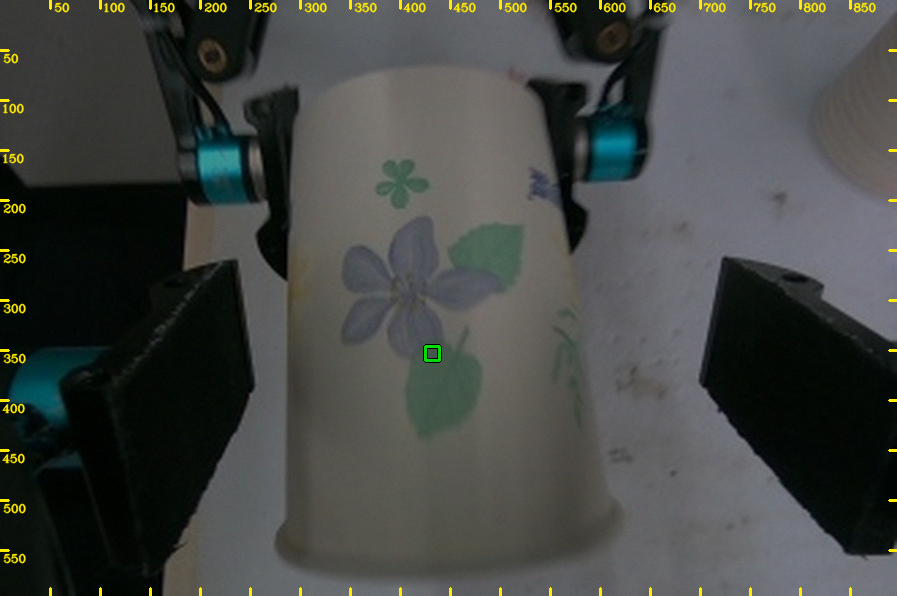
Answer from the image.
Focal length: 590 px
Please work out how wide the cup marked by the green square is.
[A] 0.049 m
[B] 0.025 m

A

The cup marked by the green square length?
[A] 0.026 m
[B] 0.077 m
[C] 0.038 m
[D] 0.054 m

B

